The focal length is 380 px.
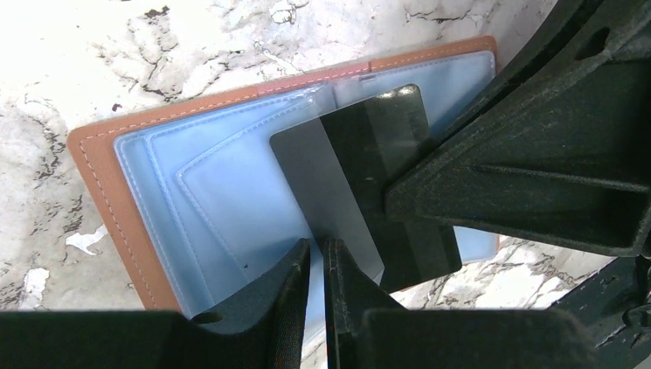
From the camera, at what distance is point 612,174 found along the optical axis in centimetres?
11.2

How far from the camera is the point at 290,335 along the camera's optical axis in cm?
9.0

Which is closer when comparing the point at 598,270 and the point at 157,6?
the point at 157,6

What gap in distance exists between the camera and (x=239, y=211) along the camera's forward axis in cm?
13.5

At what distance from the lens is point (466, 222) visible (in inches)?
5.29

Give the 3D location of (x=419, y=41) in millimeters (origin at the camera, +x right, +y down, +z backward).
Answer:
(37, -56, -149)

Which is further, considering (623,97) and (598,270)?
(598,270)

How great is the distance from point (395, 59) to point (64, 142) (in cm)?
11.5

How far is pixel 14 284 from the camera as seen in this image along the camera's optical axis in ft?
0.402

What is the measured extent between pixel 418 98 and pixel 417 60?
0.058 feet

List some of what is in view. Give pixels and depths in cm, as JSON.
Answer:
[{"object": "card holder", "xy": [180, 185], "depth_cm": 12.7}]

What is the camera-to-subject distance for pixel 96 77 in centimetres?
11.5

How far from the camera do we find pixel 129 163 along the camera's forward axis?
12.0 centimetres

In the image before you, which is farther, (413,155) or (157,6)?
(413,155)

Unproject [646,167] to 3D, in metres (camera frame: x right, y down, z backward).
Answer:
(0.093, -0.005, -0.106)

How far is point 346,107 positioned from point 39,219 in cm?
10.6

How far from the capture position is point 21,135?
11.2 cm

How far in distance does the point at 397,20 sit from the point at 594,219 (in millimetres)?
99
